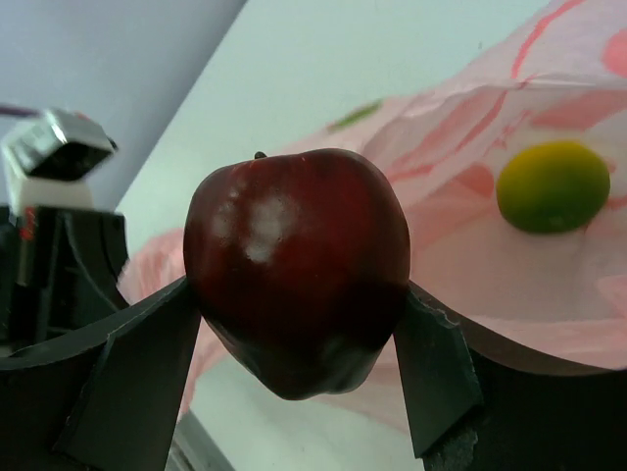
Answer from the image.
How about the fruit at (297,239), does it exceed 100 millimeters across?
Answer:
No.
